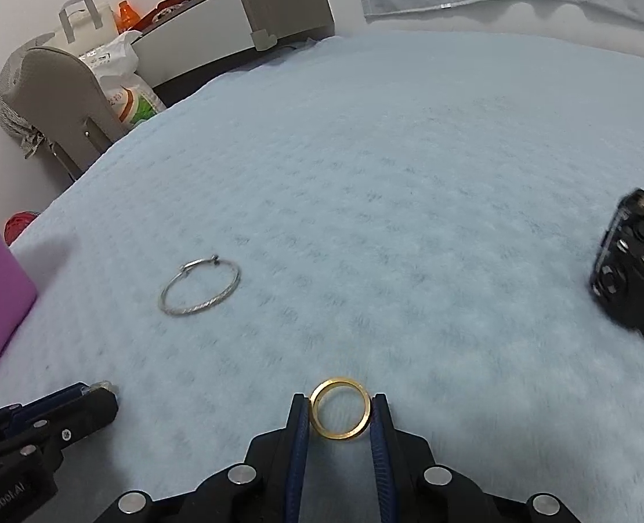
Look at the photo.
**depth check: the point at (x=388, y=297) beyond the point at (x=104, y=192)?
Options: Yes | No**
No

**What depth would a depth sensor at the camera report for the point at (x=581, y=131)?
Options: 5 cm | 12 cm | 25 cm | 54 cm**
25 cm

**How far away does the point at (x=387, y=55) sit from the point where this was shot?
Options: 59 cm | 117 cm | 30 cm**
59 cm

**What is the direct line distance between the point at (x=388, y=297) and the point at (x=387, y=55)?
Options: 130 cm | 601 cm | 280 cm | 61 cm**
61 cm

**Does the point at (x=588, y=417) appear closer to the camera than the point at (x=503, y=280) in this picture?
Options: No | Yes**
Yes

